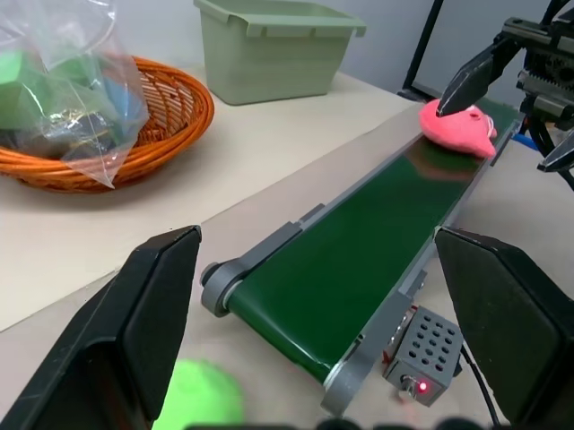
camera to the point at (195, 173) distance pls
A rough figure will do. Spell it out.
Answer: Four hundred twenty millimetres.
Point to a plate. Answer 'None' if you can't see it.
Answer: None
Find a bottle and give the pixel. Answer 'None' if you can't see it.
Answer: None
